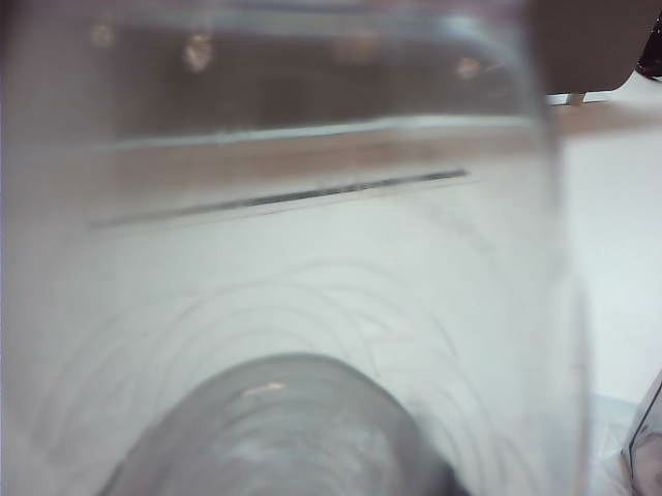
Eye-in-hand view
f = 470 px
Taking depth into account, the surface at (624, 240) and the surface at (522, 462) are 24.9 centimetres apart.
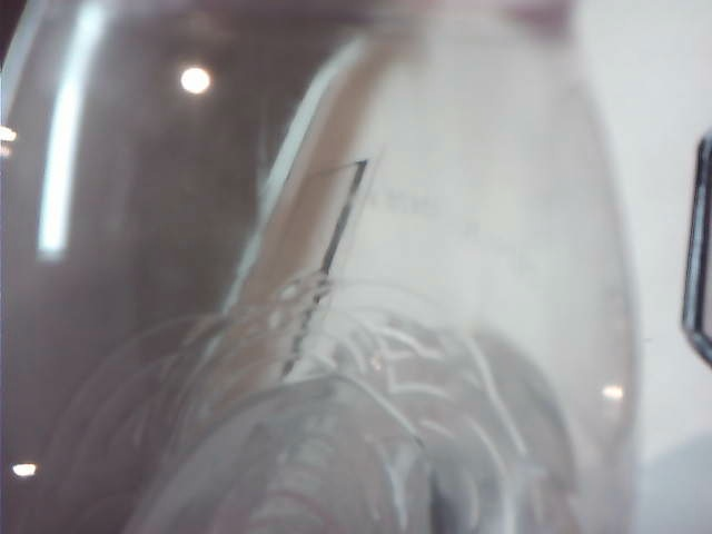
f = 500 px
Taking depth into account, the surface at (673, 383) and the surface at (643, 125) are 10.8 centimetres apart.
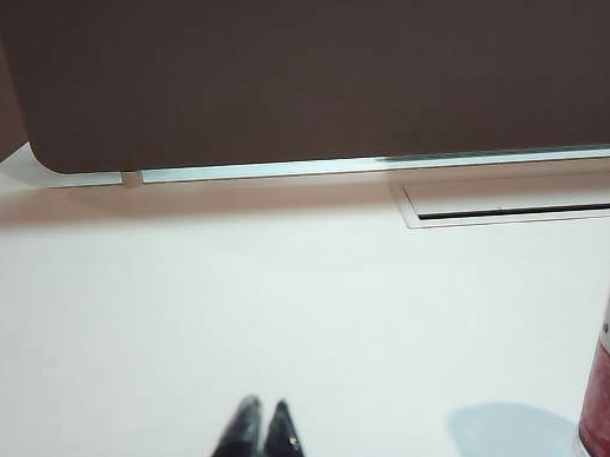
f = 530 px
Taking depth into account, the surface at (111, 358) and the surface at (569, 249) are 38.3 centimetres apart.
